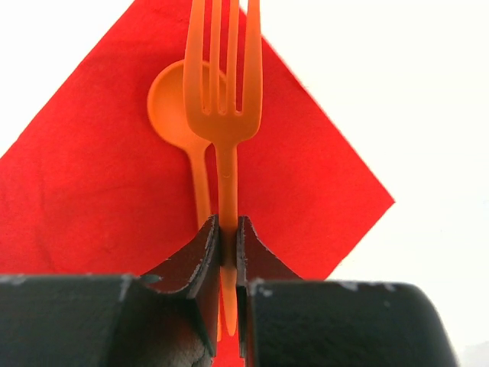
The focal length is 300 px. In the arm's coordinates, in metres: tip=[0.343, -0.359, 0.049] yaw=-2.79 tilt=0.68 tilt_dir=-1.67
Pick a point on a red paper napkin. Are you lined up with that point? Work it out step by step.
Red paper napkin: pixel (97, 198)
Going straight down, the gripper lands at: (219, 203)
Gap right in the image ≈ -0.065 m
Gap up in the image ≈ 0.010 m
Image right, in the arm's axes = (cos(yaw), sin(yaw)) = (cos(-2.79), sin(-2.79)) = (-0.939, -0.344)
Image up, in the arm's axes = (-sin(yaw), cos(yaw)) = (0.344, -0.939)
Move = gap right × image right + gap up × image up = -0.065 × (-0.939, -0.344) + 0.010 × (0.344, -0.939) = (0.064, 0.013) m
Goal = tip + move = (0.343, -0.359) + (0.064, 0.013) = (0.407, -0.346) m
Length of the move = √(0.064² + 0.013²) = 0.065 m
Lined up (within 0.02 m)? 0.065 ≥ 0.02, so no
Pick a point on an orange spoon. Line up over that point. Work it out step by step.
Orange spoon: pixel (165, 95)
Going straight down, the gripper lands at: (219, 203)
Gap right in the image ≈ -0.027 m
Gap up in the image ≈ 0.060 m
Image right, in the arm's axes = (cos(yaw), sin(yaw)) = (cos(-2.79), sin(-2.79)) = (-0.939, -0.344)
Image up, in the arm's axes = (-sin(yaw), cos(yaw)) = (0.344, -0.939)
Move = gap right × image right + gap up × image up = -0.027 × (-0.939, -0.344) + 0.060 × (0.344, -0.939) = (0.046, -0.047) m
Goal = tip + move = (0.343, -0.359) + (0.046, -0.047) = (0.389, -0.406) m
Length of the move = √(0.046² + (-0.047)²) = 0.066 m
Lined up before the move (within 0.02 m)? 0.066 ≥ 0.02, so no
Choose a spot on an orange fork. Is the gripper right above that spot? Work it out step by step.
Orange fork: pixel (226, 126)
Going straight down, the gripper lands at: (219, 203)
Gap right in the image ≈ -0.008 m, after correcting for the viewing angle (in raw pixels, the point is right of the landing spot)
Gap up in the image ≈ 0.048 m
Image right, in the arm's axes = (cos(yaw), sin(yaw)) = (cos(-2.79), sin(-2.79)) = (-0.939, -0.344)
Image up, in the arm's axes = (-sin(yaw), cos(yaw)) = (0.344, -0.939)
Move = gap right × image right + gap up × image up = -0.008 × (-0.939, -0.344) + 0.048 × (0.344, -0.939) = (0.024, -0.042) m
Goal = tip + move = (0.343, -0.359) + (0.024, -0.042) = (0.367, -0.401) m
Length of the move = √(0.024² + (-0.042)²) = 0.048 m
Lined up (within 0.02 m)? 0.048 ≥ 0.02, so no
